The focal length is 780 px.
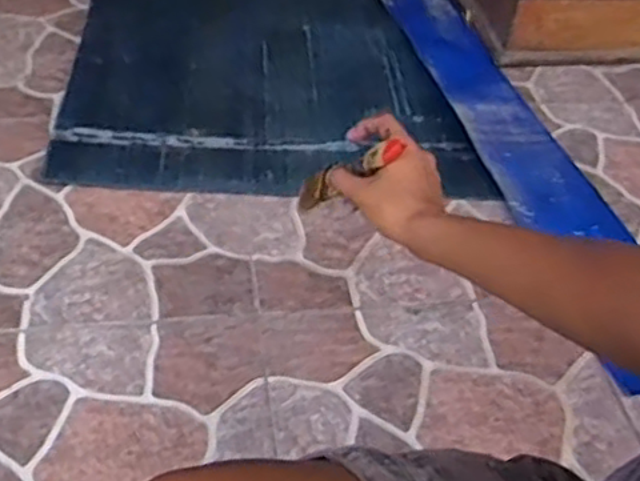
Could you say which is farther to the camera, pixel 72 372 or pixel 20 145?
pixel 20 145

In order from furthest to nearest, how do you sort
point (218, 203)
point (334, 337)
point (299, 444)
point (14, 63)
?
point (14, 63)
point (218, 203)
point (334, 337)
point (299, 444)

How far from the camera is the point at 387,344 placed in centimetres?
94.0

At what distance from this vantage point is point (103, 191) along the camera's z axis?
1.06 m

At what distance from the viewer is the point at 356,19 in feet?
4.68

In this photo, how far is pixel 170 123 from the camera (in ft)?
3.82

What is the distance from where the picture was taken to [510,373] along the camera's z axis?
3.035ft

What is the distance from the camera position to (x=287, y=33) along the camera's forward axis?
1.39m

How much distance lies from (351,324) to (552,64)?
0.72m

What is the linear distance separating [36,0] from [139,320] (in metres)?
0.78

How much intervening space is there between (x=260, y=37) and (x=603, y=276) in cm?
99.6

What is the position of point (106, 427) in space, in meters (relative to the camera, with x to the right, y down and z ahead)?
(-0.225, 0.195, 0.828)

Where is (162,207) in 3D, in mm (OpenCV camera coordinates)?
(-215, -45, 1052)

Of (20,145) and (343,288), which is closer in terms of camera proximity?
(343,288)

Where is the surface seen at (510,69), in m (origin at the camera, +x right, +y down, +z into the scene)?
(0.340, -0.306, 1.390)

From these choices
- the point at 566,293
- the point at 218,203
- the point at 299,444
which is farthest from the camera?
the point at 218,203

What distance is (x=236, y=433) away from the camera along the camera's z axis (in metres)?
0.84

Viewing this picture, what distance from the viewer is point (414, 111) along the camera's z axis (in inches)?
49.42

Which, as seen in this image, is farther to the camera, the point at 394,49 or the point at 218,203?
the point at 394,49

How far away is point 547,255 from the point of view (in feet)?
1.75

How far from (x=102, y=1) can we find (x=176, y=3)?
134 millimetres

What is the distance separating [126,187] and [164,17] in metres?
0.43

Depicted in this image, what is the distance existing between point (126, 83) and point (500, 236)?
2.684 ft
